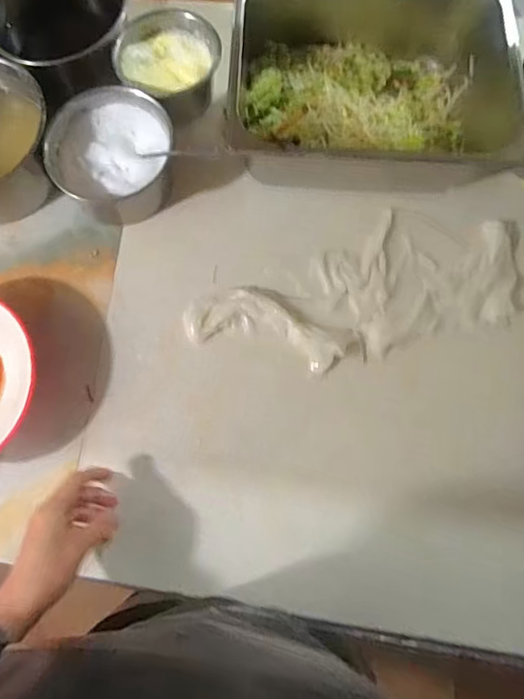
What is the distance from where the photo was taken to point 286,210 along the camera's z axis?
2.225 ft

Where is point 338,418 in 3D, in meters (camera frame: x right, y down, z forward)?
(0.083, 0.067, 0.653)

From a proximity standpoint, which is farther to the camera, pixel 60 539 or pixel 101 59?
pixel 101 59

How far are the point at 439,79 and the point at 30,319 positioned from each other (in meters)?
0.643

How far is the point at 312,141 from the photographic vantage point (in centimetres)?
66.8

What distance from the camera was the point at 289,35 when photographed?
674 mm

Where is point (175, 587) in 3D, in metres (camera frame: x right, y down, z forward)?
(-0.096, 0.235, 0.615)

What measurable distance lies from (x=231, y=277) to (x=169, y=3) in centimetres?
48.2

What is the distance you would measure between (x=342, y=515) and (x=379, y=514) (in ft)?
0.143

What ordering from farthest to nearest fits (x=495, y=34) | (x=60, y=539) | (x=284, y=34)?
(x=284, y=34) → (x=495, y=34) → (x=60, y=539)

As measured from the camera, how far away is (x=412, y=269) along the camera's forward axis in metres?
0.681

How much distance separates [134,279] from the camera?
0.658 meters

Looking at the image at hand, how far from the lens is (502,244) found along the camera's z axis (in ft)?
2.257

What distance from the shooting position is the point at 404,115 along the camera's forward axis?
68.4cm

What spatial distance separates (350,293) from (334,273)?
0.099 feet

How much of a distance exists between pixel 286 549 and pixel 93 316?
1.103 ft

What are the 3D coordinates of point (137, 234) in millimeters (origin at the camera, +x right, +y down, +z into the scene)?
(-166, -156, 665)

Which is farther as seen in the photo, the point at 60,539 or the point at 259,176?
the point at 259,176

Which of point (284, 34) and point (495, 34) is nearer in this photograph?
point (495, 34)

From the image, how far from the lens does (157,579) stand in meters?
0.614

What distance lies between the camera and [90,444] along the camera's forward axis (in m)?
0.631

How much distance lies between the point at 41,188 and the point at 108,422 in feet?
1.033

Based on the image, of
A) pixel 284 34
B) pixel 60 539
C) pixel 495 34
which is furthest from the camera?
pixel 284 34
